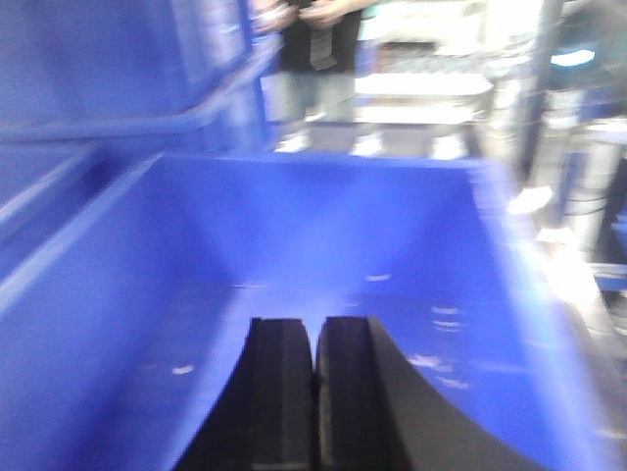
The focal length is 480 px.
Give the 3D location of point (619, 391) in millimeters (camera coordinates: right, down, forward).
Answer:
(274, 153, 436)

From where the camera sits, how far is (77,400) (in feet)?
1.255

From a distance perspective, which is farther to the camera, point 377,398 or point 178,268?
point 178,268

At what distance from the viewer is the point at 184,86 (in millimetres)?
514

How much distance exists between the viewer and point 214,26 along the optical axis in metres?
0.579

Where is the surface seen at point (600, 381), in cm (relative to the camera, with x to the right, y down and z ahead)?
(26.2, 14.8, 44.6)

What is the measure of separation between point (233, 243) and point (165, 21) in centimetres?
23.9

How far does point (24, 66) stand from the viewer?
0.496 meters

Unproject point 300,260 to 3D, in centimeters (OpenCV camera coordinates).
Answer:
(-1.5, 4.6, 54.8)

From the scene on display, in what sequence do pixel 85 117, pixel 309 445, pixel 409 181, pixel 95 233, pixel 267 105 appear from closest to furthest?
pixel 309 445, pixel 95 233, pixel 409 181, pixel 85 117, pixel 267 105

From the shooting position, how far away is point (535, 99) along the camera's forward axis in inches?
31.46

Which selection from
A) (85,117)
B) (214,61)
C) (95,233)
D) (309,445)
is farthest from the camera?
(214,61)

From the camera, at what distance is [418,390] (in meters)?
0.087

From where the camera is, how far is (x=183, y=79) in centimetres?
51.0

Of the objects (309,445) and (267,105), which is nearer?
(309,445)

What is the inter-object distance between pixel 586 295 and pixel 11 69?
0.662 meters

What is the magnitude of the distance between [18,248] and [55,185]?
0.071 meters

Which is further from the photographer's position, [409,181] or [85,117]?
[85,117]

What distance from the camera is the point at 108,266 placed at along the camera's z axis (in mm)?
419

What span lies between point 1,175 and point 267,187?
28.5 cm

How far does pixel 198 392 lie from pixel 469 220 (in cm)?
29.9

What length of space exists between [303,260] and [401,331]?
13.1 cm

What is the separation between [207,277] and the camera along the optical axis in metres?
0.579
